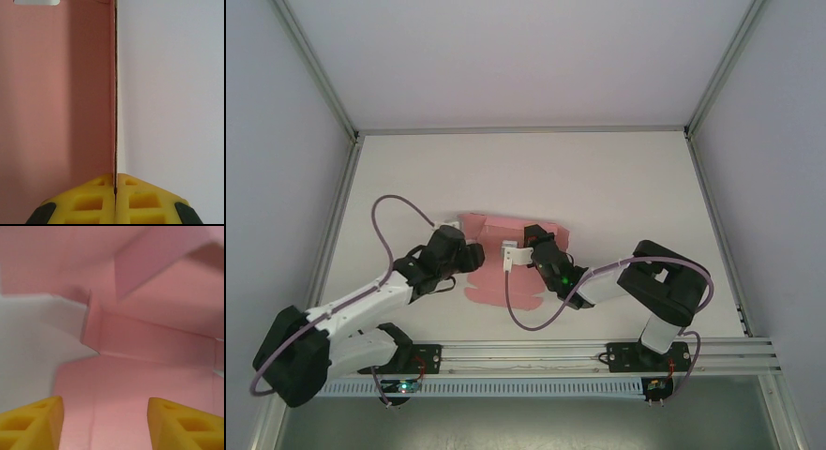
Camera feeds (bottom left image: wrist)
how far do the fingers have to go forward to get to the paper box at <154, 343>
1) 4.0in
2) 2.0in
1
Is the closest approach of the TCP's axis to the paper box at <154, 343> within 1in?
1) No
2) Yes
1
